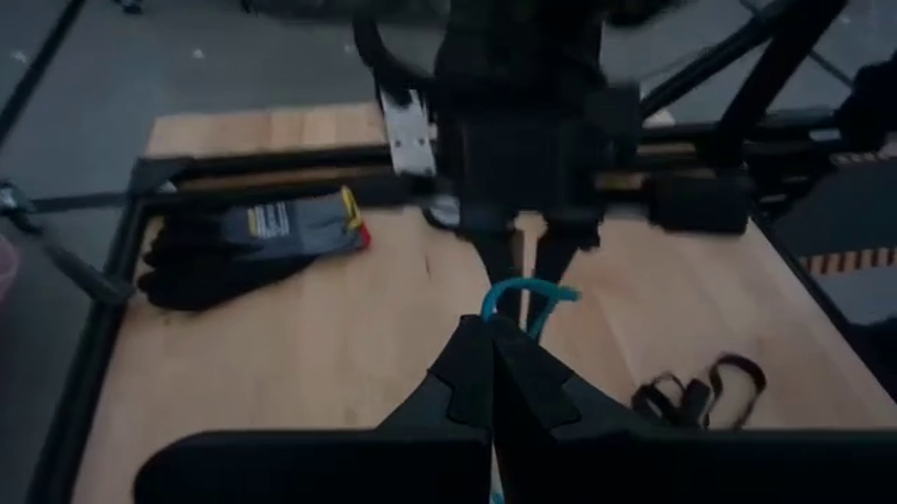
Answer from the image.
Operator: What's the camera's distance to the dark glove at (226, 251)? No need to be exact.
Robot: 46 centimeters
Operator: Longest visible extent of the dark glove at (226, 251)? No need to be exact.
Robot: 21 centimeters
